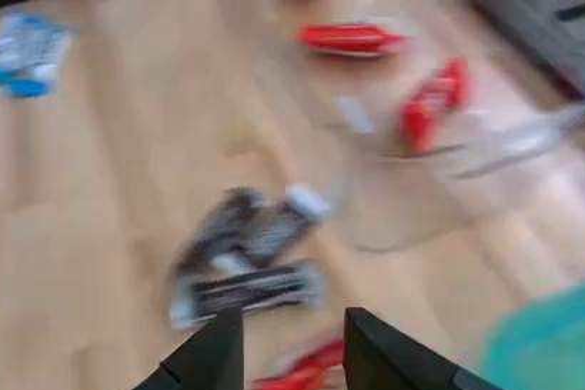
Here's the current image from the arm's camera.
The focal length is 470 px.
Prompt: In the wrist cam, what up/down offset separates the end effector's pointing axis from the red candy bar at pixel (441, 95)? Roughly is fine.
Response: About 5 centimetres up.

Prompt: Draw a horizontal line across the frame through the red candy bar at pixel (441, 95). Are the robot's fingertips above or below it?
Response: The robot's fingertips appear below the red candy bar at pixel (441, 95) in the frame.

